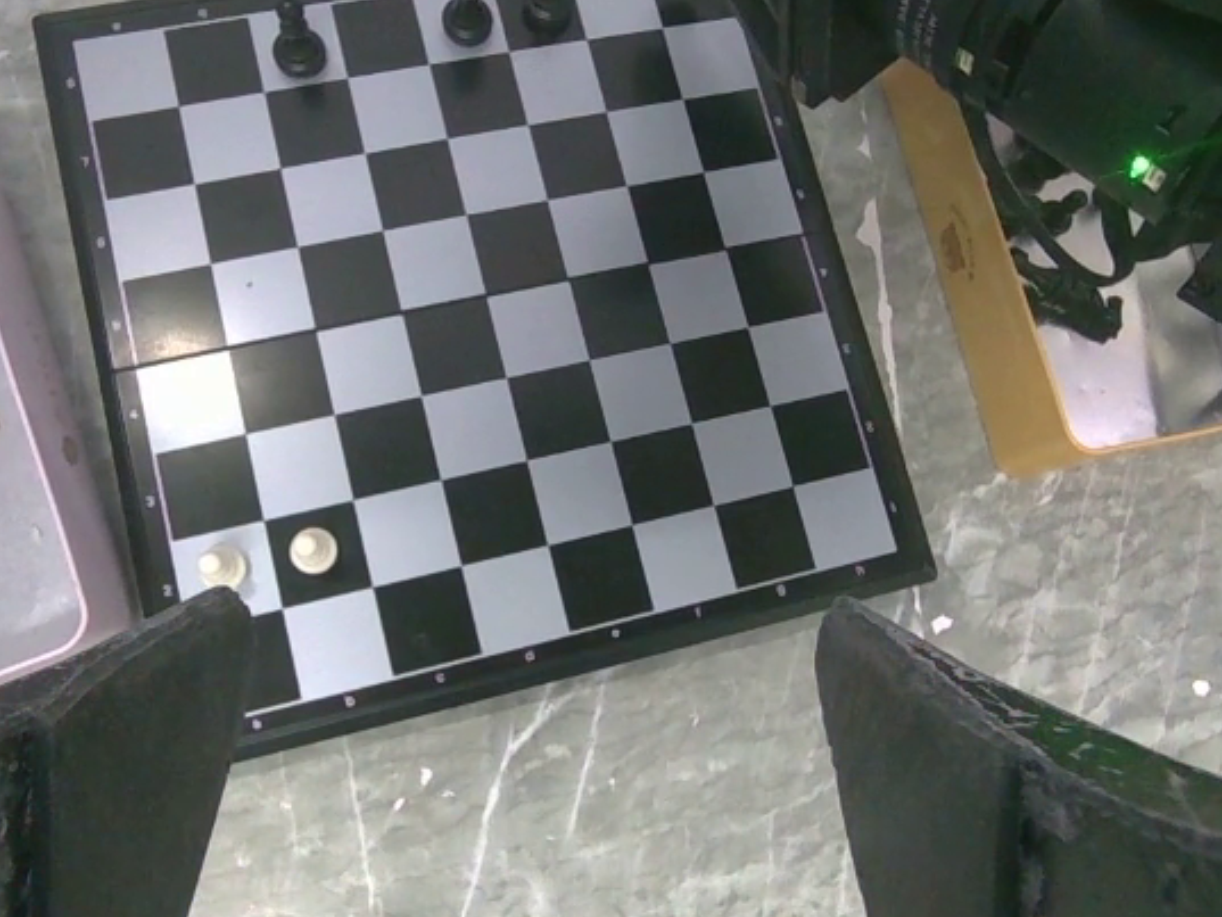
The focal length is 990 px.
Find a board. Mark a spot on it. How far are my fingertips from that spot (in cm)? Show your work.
Where the fingertips would meet: pixel (530, 608), depth ≈ 14.9 cm
Board: pixel (476, 317), depth ≈ 36.4 cm
Forward = object depth − fingertip depth = 36.4 − 14.9 = 21.5 cm
Right of the fingertips ≈ -2.9 cm
Down from the fingertips ≈ -8.2 cm
Distance = √(forward² + right² + down²) = √(21.5² + (-2.9)² + (-8.2)²) = 23.2 cm
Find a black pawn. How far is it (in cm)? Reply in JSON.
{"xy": [294, 48], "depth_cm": 36.3}
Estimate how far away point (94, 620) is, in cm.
30.3
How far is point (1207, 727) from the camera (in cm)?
39.0
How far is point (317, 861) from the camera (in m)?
0.344
